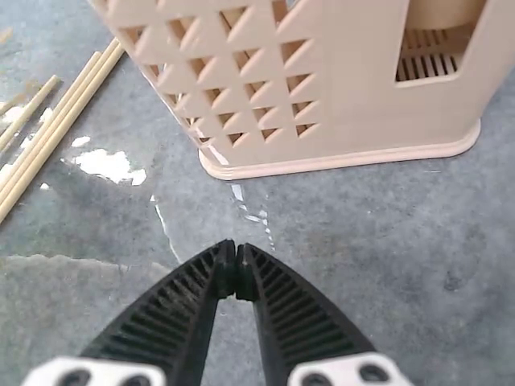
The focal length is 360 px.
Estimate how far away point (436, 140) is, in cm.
17.3
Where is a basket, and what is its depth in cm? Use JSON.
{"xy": [339, 88], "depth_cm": 13.5}
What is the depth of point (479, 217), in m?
0.166
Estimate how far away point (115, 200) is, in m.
0.208
